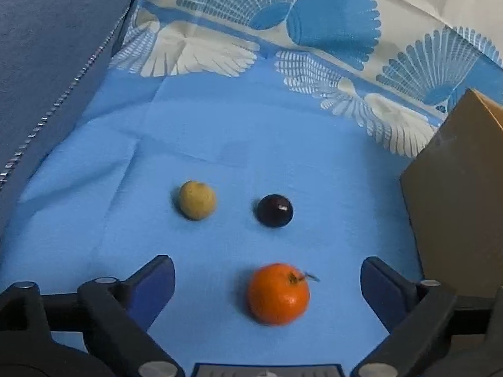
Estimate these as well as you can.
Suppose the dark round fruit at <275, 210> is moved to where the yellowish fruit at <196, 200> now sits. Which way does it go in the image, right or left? left
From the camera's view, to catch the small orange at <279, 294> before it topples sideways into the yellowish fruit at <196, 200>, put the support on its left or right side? left
